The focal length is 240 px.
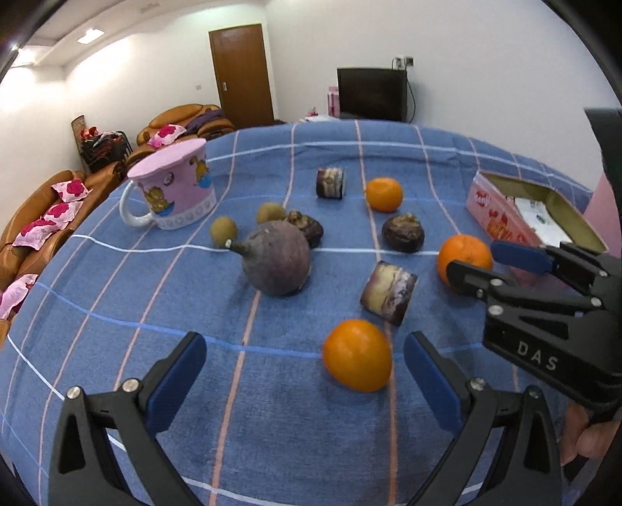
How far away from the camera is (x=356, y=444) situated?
9.5 cm

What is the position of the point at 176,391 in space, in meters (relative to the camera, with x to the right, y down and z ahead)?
(-0.048, 0.047, 0.071)

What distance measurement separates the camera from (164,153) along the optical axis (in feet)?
0.745

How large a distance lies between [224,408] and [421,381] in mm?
104

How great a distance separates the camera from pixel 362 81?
1.342 metres

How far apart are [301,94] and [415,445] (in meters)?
3.510

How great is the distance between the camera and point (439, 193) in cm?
25.5

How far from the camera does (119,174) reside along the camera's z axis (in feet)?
7.490

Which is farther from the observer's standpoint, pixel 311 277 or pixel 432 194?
pixel 432 194

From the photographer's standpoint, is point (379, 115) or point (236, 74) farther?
point (236, 74)

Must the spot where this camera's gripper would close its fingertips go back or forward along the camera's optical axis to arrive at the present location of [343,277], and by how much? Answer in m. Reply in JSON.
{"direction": "forward", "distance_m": 0.046}

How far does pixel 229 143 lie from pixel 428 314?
34.8 centimetres

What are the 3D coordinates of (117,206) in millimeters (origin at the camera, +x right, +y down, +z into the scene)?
(-279, -90, 267)

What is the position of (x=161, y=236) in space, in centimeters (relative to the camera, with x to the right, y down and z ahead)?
(-16.7, -3.4, 24.3)

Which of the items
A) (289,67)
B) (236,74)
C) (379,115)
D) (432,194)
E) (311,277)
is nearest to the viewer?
(311,277)

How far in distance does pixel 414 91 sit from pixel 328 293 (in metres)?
1.700

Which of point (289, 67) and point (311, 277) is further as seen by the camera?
point (289, 67)

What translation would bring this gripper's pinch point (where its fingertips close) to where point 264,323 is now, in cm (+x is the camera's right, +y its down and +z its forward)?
(-2.6, 0.3, 2.4)

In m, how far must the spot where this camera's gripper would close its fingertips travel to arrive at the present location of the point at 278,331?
0.025

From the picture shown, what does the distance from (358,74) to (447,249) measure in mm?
1891

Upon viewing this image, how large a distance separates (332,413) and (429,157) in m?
0.314

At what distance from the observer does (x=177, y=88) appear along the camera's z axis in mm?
2664

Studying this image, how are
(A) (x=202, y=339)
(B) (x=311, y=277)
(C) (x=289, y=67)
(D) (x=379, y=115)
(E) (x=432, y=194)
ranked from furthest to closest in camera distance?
(C) (x=289, y=67) > (D) (x=379, y=115) > (E) (x=432, y=194) > (B) (x=311, y=277) > (A) (x=202, y=339)

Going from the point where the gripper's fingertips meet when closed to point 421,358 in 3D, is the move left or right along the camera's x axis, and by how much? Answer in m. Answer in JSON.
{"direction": "right", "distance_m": 0.049}

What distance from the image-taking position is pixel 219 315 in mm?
158

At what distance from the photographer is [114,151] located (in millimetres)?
2381

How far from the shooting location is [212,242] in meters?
0.220
